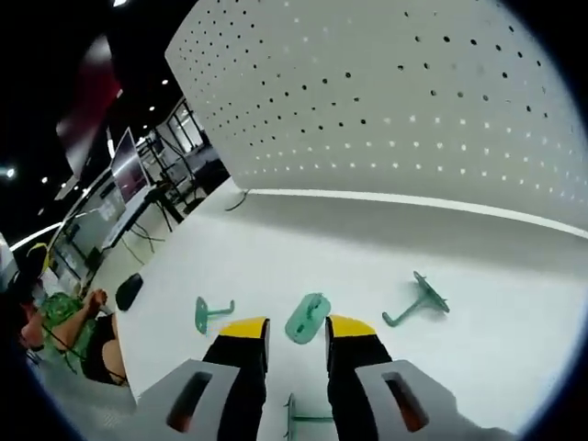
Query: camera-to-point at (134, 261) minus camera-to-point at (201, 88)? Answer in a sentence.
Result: Behind the point at (201, 88), at a greater camera distance, sits the point at (134, 261), by 82.6 inches.
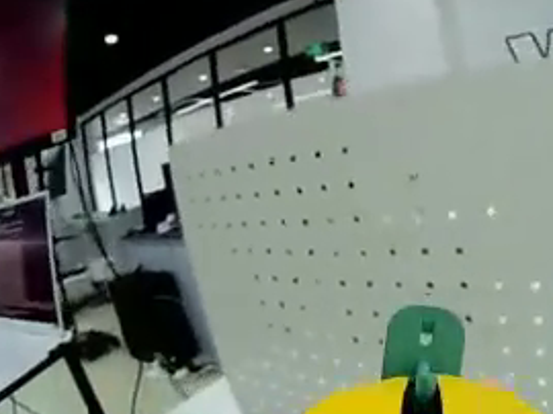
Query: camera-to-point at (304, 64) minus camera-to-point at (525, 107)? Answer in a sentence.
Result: Behind the point at (525, 107), at a greater camera distance, sits the point at (304, 64), by 144.1 inches.
